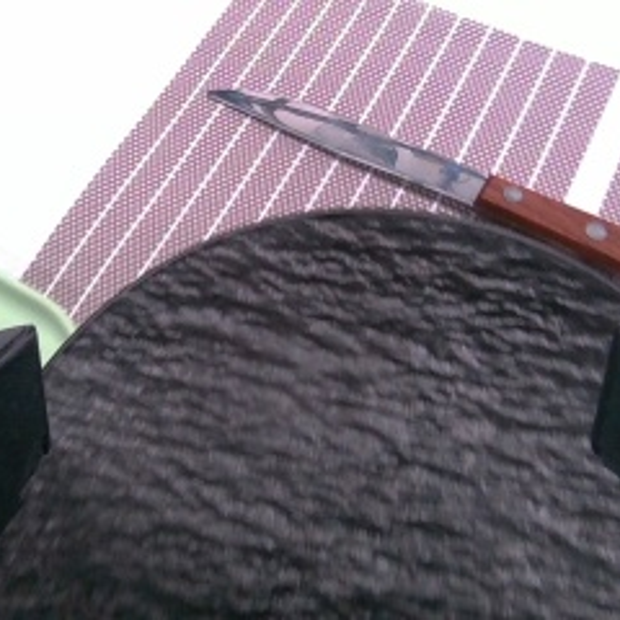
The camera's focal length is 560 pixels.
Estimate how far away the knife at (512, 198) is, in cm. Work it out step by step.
Actual size ≈ 1.3 cm
Edges: (503, 223), (518, 184)
Apparent size = √((518 - 503)² + (223 - 184)²) = 42 px
Depth = focal length · actual size / apparent size = 560 · 1.3 / 42 = 17.3 cm
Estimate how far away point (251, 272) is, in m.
0.165
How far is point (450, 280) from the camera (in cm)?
16.0
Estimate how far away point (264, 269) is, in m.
0.166
